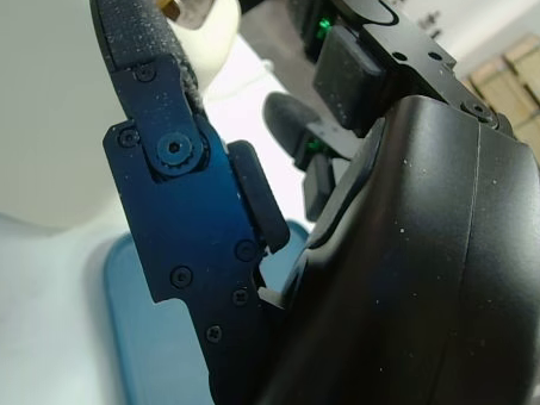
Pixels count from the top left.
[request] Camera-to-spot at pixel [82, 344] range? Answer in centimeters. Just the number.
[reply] 22
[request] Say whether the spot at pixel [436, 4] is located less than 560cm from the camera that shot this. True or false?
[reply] True
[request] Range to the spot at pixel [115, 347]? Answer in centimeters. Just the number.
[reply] 23
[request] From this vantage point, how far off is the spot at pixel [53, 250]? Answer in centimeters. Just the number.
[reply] 23
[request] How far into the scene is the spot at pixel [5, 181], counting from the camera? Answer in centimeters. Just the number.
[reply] 20
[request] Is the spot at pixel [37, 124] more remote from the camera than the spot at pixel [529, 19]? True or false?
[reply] False
